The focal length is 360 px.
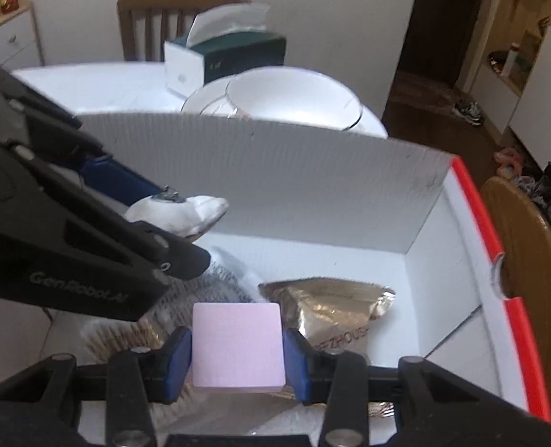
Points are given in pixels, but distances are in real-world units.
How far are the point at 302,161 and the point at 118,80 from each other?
15.33 inches

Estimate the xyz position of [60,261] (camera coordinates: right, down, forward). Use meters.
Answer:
(-0.051, 0.008, 0.075)

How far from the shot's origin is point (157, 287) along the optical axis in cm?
10.8

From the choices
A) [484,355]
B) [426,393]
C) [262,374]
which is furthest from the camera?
[484,355]

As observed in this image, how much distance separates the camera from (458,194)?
222 mm

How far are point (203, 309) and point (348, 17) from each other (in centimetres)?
115.2

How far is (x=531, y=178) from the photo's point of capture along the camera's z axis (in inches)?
68.60

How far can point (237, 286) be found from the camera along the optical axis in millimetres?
250

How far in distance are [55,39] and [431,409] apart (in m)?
1.462

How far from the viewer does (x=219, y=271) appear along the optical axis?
10.04 inches

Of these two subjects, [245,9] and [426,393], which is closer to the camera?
[426,393]

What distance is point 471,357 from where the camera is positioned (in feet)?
0.581

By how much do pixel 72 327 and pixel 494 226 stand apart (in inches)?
18.53

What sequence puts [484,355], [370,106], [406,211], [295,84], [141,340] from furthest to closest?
[370,106], [295,84], [406,211], [141,340], [484,355]

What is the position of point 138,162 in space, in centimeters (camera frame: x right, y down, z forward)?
(-9.7, -4.5, 24.4)

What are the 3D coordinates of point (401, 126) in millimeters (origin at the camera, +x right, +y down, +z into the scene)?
(768, -591, 2060)

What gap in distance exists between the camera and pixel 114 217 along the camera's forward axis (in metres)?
0.114

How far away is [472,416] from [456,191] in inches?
7.77

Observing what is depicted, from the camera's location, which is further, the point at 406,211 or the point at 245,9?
the point at 245,9

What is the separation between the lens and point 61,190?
0.323 ft

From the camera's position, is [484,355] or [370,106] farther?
[370,106]

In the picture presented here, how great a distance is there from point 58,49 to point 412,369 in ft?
4.776

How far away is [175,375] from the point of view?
9.9cm
